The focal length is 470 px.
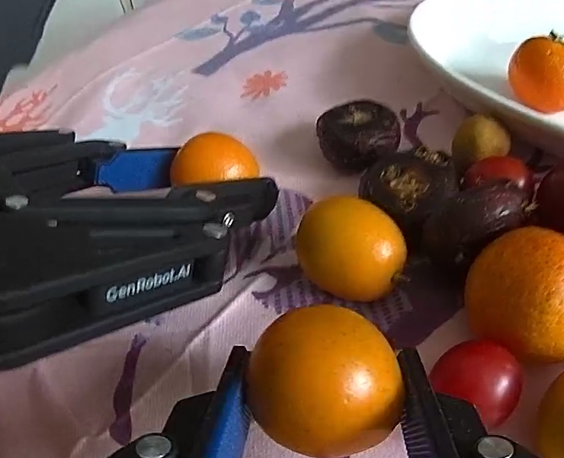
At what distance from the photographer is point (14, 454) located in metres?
0.146

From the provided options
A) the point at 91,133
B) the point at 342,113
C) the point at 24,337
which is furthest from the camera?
the point at 91,133

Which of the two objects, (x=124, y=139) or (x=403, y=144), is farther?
(x=124, y=139)

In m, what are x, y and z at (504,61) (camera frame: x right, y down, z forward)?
(0.147, -0.114, 0.275)

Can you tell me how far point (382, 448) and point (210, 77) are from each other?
0.277m

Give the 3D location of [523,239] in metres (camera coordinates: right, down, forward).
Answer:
(0.072, 0.003, 0.127)

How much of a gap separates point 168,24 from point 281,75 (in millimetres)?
200

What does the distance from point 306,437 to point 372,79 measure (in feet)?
0.790

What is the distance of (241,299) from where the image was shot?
18.4 cm

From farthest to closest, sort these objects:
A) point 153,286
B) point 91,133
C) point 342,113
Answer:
point 91,133 → point 342,113 → point 153,286

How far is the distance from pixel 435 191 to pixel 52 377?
0.565ft

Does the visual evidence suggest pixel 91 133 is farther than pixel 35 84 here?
No

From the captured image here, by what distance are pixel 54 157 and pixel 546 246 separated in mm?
175

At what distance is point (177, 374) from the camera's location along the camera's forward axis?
164mm

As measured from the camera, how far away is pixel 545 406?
4.33 inches

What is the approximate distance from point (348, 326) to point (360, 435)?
0.025 metres

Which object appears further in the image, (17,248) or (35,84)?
(35,84)

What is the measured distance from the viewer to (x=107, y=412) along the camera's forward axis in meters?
0.156

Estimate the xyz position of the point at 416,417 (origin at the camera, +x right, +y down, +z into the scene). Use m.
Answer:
(0.027, 0.038, 0.087)

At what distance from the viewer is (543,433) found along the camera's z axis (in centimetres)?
10.8

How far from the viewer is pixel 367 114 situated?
8.74 inches

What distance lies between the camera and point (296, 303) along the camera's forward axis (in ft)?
0.584

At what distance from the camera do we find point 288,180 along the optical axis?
0.229 metres
